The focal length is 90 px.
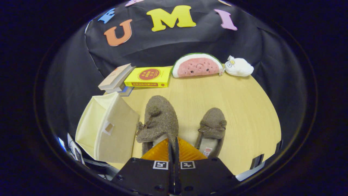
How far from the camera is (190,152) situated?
9.3cm

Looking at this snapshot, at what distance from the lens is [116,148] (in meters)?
0.169

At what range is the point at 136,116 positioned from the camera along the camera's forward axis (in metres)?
0.333

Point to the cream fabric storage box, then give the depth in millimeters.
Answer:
(108,127), 173 millimeters

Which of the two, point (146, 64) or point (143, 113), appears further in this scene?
point (146, 64)

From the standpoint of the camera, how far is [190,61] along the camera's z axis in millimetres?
434

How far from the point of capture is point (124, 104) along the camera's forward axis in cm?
25.9

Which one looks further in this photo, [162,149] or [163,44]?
[163,44]

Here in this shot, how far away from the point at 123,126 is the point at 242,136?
41.4 centimetres

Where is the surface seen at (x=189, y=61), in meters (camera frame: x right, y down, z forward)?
(0.071, -0.237, 0.435)

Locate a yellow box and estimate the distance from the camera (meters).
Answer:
[149, 77], 0.478 meters

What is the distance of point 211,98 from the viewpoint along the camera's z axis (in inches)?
15.03

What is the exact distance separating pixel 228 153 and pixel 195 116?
0.672 ft

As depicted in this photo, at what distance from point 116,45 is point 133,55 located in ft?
0.869

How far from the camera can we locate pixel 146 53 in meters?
0.659

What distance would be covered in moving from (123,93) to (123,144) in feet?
1.210

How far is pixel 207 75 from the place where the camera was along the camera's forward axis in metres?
0.515

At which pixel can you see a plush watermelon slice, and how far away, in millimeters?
(197, 65), 439 millimeters

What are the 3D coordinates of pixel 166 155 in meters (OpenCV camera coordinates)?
(-0.013, 0.077, 0.083)

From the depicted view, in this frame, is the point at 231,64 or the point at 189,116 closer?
the point at 189,116
